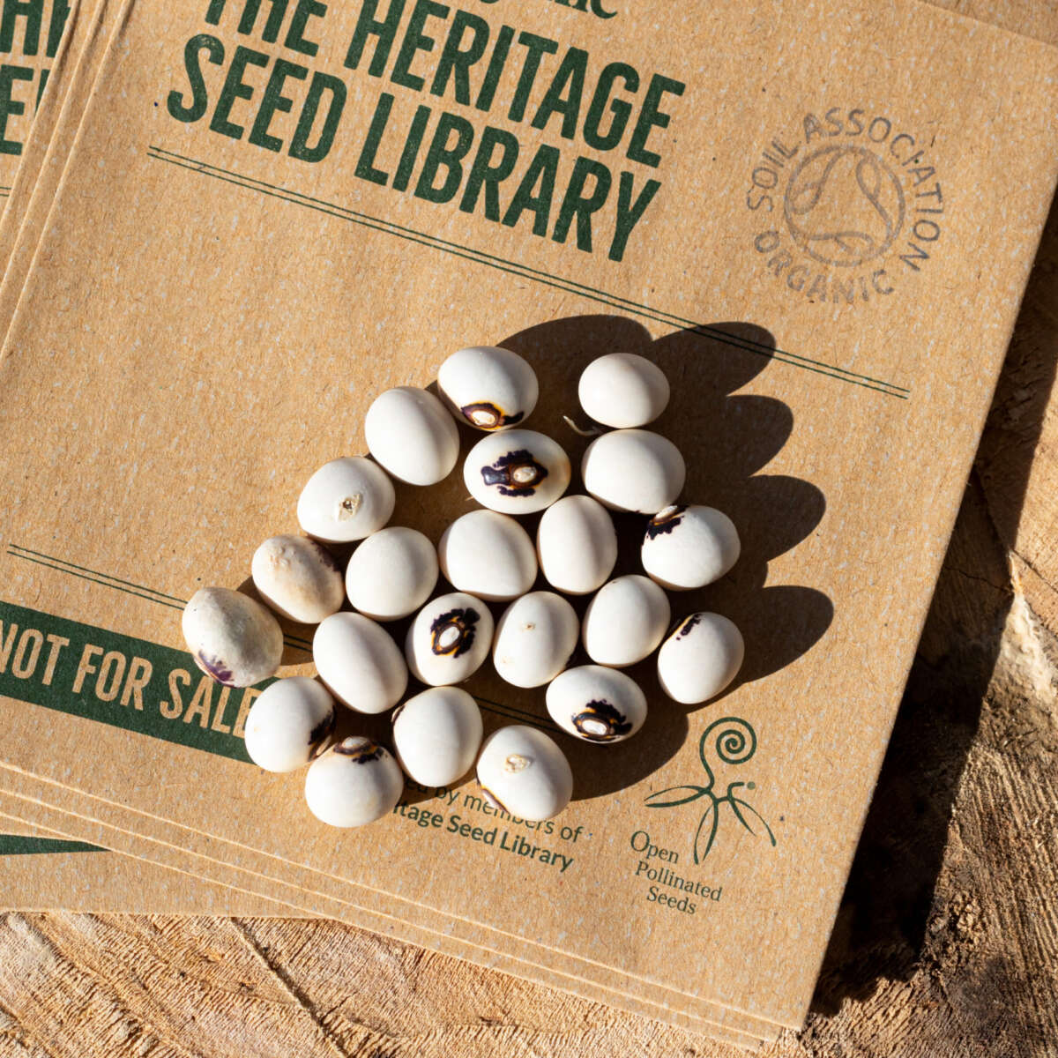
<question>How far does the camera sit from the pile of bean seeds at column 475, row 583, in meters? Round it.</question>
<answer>approx. 0.16 m</answer>
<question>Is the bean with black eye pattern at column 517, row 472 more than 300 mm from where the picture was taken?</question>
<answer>no</answer>
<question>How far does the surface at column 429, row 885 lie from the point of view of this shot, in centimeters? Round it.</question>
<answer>approx. 16 cm</answer>
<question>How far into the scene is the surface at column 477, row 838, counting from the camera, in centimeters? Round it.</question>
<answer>approx. 16 cm</answer>
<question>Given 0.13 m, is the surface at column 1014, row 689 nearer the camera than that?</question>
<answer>no</answer>
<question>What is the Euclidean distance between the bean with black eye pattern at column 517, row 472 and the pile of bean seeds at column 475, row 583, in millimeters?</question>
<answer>approx. 12 mm</answer>
